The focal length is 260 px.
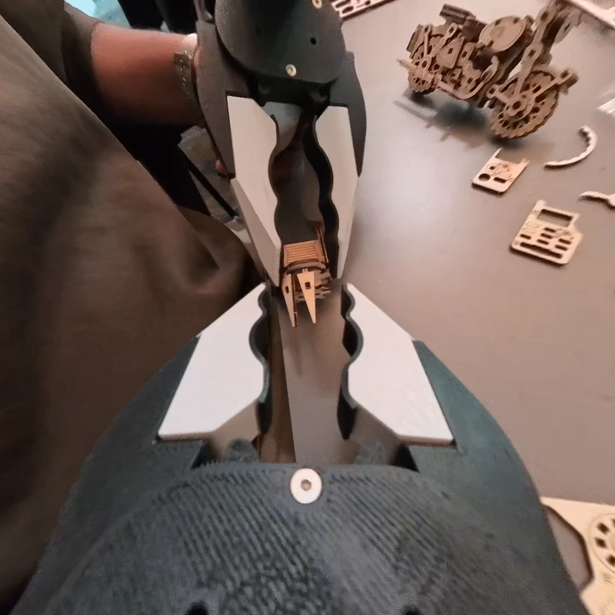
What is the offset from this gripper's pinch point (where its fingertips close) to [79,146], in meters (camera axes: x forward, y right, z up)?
(0.038, -0.169, 0.105)

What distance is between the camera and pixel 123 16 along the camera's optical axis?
2.530m

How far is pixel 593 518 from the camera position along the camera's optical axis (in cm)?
11.0

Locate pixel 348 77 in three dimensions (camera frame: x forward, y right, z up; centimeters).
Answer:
(15.5, 2.4, 13.8)

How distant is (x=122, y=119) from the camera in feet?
0.936

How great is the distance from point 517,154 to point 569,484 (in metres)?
0.198

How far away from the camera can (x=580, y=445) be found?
12.1 centimetres

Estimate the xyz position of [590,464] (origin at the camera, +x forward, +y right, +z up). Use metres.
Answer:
(0.117, 0.129, -0.072)

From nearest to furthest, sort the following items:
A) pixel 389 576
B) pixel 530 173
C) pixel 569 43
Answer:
1. pixel 389 576
2. pixel 530 173
3. pixel 569 43

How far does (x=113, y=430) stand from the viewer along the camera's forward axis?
0.211 feet

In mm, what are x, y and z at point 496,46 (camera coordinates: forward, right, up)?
(167, 123, 169)

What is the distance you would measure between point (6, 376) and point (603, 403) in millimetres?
280

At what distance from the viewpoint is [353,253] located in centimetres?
19.2

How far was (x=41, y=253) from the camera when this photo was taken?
14.6 centimetres

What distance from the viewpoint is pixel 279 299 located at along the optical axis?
0.197 metres

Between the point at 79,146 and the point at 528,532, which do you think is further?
the point at 79,146

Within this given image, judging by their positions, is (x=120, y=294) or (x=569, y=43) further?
(x=569, y=43)

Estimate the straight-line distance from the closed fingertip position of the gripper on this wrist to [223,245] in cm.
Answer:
13.9

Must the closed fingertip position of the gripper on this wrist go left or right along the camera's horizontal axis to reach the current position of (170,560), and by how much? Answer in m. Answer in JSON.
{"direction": "left", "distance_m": 0.022}

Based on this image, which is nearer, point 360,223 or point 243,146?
point 243,146

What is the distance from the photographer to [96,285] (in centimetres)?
16.6

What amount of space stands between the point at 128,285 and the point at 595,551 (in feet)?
0.913

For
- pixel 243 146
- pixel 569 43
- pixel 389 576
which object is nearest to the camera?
pixel 389 576

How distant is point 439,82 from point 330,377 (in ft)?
0.764

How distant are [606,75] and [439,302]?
0.657 ft

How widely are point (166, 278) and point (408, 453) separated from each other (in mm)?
193

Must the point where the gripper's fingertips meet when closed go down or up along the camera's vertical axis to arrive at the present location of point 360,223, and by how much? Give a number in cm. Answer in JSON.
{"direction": "up", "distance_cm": 5.0}
